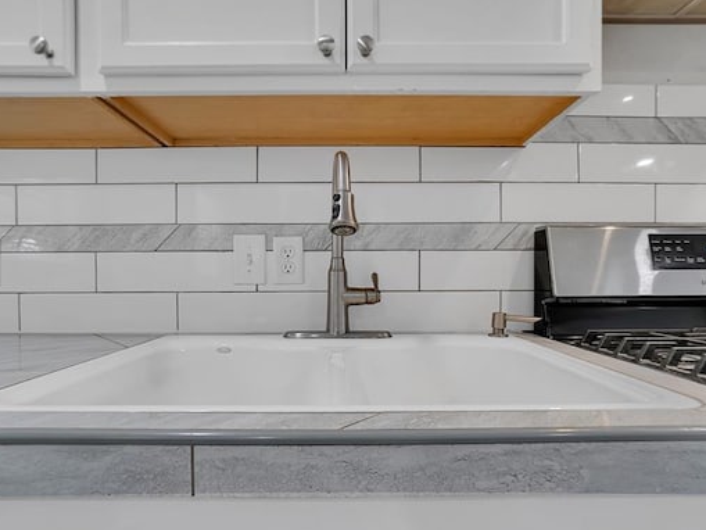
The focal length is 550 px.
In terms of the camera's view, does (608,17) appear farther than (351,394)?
Yes

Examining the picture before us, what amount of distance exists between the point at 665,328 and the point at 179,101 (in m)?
1.00

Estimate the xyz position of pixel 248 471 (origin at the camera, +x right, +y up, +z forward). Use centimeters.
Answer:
(-9, -18, 47)

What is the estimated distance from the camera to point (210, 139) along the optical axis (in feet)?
3.82

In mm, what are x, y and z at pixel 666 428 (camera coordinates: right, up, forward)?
(270, -140, 478)

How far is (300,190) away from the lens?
118cm

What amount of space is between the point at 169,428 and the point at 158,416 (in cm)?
4

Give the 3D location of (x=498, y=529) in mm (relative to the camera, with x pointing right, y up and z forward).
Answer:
(130, -236, 494)

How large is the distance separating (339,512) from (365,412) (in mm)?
91

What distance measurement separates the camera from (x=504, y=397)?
36.8 inches

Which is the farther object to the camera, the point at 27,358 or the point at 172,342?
the point at 172,342

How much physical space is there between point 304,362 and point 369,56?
21.1 inches

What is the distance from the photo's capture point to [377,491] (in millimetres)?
478

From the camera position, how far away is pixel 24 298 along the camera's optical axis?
3.86ft

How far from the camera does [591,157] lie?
3.99 feet

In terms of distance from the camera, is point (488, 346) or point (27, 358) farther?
point (488, 346)

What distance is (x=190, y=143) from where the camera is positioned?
46.2 inches

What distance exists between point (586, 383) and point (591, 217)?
0.60 metres

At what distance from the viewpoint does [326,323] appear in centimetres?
111

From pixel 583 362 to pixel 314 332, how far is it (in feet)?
1.64

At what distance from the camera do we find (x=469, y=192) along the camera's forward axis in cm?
120
